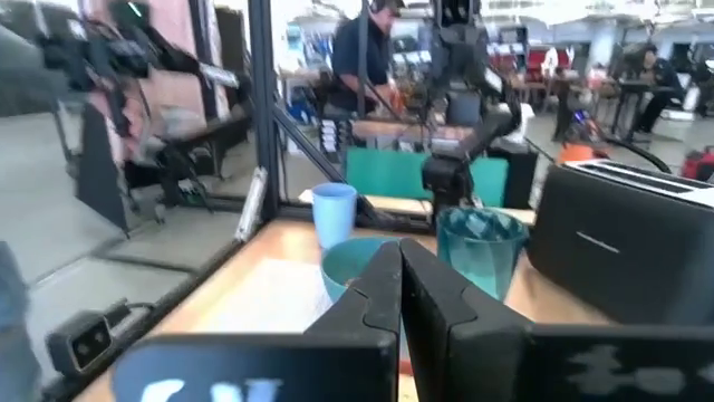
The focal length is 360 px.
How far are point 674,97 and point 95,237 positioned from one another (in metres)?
6.483

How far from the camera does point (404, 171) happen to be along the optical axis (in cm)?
190.8

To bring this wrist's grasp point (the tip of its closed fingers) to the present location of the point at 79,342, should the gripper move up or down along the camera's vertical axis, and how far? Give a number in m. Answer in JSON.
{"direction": "down", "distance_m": 0.124}

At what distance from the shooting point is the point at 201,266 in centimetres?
58.2

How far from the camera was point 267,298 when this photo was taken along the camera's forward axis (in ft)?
1.681

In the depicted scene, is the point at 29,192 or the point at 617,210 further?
the point at 29,192

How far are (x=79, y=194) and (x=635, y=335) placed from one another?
4164mm

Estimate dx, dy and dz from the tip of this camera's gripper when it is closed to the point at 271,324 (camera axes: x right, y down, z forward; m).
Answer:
(-0.120, 0.139, 0.352)

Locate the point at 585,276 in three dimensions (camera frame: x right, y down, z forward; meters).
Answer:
(0.317, 0.104, 0.496)

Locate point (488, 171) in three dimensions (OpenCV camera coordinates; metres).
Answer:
(0.693, -0.156, 1.899)

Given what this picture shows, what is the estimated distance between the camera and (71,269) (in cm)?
234.2

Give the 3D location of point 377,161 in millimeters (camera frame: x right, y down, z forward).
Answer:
(115, -218, 1991)

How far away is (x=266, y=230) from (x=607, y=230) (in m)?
0.573

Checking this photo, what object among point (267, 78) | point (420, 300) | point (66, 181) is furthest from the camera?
point (66, 181)

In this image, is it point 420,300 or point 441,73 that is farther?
point 441,73

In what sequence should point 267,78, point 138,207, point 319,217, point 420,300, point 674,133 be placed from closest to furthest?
point 420,300 < point 319,217 < point 267,78 < point 138,207 < point 674,133

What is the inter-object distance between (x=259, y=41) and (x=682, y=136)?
597.4 cm

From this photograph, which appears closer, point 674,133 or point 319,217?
point 319,217

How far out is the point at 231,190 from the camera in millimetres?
885

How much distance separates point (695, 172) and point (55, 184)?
266.56 inches

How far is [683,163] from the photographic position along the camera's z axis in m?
4.060

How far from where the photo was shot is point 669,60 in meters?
4.412

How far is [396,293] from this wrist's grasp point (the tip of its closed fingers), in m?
0.038

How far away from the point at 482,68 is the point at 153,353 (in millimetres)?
521

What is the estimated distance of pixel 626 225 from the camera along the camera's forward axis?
437 millimetres

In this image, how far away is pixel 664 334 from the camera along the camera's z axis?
0.034m

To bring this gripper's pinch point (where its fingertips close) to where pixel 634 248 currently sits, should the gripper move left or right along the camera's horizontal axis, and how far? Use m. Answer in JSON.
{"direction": "right", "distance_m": 0.324}
